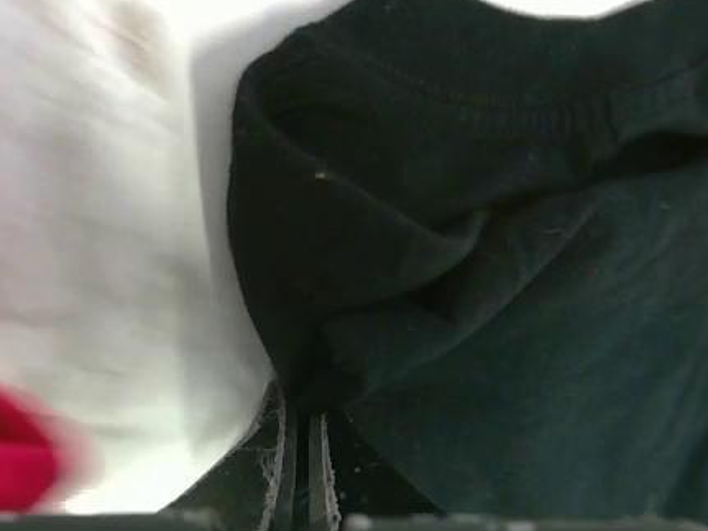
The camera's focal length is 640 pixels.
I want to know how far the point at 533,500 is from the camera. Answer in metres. Approximately 0.221 metres.
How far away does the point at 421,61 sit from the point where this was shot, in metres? Estimated at 0.141 metres.
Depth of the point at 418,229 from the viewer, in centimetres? Somewhere near 14.3 centimetres.
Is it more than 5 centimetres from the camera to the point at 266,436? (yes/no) Yes.
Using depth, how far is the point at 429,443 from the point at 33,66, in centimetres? Estimated: 13.5 centimetres.
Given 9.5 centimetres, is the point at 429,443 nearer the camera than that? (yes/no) No.
